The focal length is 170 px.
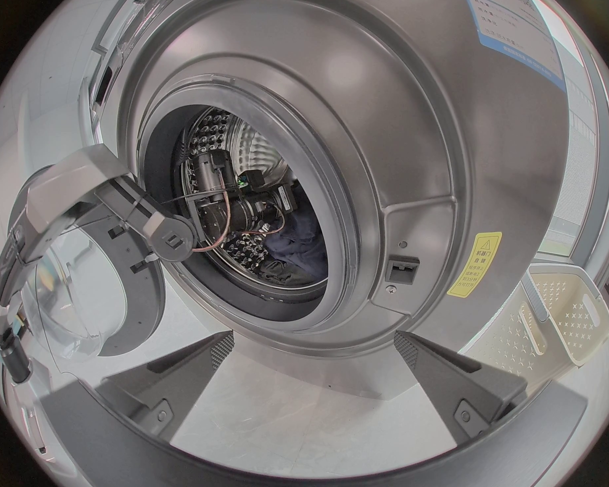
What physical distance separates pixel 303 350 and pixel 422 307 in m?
0.212

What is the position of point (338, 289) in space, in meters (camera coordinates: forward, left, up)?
(0.143, -0.029, -0.040)

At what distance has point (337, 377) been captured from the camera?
0.284 metres

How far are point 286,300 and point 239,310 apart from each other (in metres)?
0.086

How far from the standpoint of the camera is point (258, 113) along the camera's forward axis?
0.291ft

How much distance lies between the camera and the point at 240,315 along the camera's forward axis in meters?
0.278

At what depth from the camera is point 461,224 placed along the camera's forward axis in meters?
0.076

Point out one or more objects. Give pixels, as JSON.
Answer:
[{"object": "basket", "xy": [565, 310]}]

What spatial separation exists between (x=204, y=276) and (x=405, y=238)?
322 millimetres

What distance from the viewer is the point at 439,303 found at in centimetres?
10.7

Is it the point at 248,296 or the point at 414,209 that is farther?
the point at 248,296

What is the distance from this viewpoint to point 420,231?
94 mm

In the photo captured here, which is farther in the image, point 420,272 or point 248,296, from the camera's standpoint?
point 248,296

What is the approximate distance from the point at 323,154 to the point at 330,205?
31 mm

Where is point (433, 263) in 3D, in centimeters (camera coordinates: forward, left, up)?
(9.9, -8.7, -1.4)

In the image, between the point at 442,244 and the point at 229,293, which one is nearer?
the point at 442,244

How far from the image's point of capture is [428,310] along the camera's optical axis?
0.381 ft

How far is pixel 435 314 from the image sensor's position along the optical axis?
11.4 centimetres
